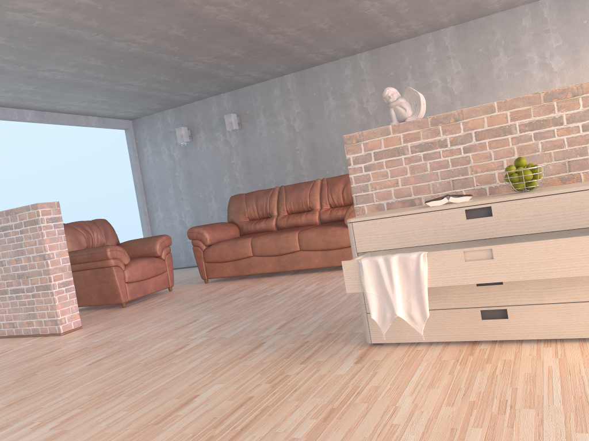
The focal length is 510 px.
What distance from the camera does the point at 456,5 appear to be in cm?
525

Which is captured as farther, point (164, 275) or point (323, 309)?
point (164, 275)

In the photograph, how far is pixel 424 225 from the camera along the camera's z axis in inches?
87.9

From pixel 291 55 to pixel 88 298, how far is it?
3.54 metres

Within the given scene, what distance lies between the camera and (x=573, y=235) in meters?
2.11

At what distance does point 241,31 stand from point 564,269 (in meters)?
4.03

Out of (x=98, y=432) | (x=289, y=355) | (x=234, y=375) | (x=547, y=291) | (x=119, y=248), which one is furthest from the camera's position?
(x=119, y=248)

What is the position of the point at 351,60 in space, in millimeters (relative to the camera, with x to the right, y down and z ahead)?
(731, -2052, 6512)

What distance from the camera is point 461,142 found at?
2.57 meters

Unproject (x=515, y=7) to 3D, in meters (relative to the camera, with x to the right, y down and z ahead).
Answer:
(2.44, -2.36, 5.64)

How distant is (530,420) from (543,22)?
5307 millimetres

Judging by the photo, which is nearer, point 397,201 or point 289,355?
point 289,355

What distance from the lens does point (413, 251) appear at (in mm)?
2406

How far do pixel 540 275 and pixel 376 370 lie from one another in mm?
733

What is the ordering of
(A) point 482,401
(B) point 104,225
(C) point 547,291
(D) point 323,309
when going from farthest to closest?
(B) point 104,225 > (D) point 323,309 > (C) point 547,291 > (A) point 482,401

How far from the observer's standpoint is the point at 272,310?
3.64 metres

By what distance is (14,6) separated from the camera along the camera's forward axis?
3.69m

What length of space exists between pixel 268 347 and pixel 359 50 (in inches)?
183

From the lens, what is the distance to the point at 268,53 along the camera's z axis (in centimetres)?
582

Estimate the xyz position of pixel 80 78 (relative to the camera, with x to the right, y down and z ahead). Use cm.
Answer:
(-235, -156, 561)

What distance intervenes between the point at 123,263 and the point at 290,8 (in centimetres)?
287

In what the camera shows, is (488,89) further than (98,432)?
Yes

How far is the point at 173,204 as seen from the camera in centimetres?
799
